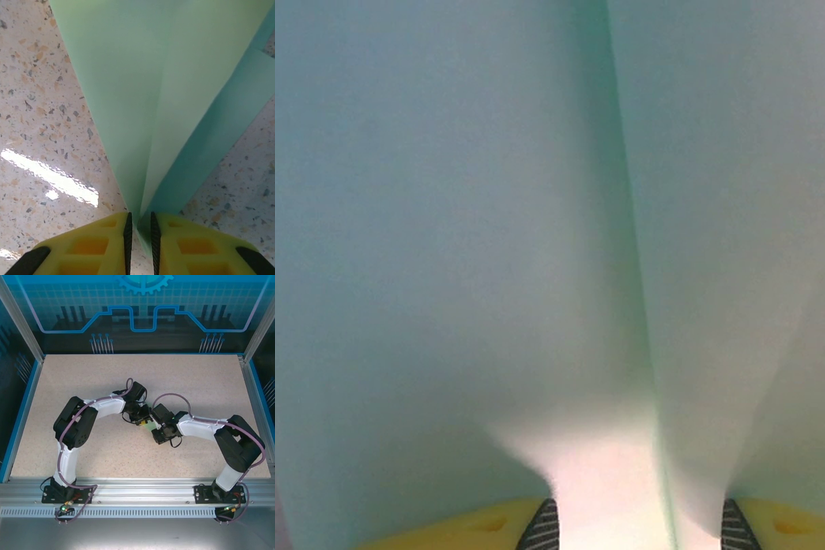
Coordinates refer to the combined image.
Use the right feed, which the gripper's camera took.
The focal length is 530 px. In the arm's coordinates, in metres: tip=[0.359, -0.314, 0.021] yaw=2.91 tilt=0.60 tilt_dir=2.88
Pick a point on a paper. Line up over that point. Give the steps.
Paper: pixel (440, 218)
Where the gripper would land: (617, 498)
Error right in the image ≈ -0.022 m
Error up in the image ≈ 0.055 m
Image right, in the arm's axes = (cos(yaw), sin(yaw)) = (cos(2.91), sin(2.91)) = (-0.973, 0.230)
Image up, in the arm's axes = (-sin(yaw), cos(yaw)) = (-0.230, -0.973)
Move = error right * image right + error up * image up = -0.022 * (-0.973, 0.230) + 0.055 * (-0.230, -0.973) = (0.009, -0.059) m
Goal = tip + move = (0.359, -0.314) + (0.009, -0.059) = (0.368, -0.373) m
Length of the move = sqrt(0.009^2 + (-0.059)^2) = 0.060 m
Already lined up (within 0.02 m)? 0.060 >= 0.02, so no
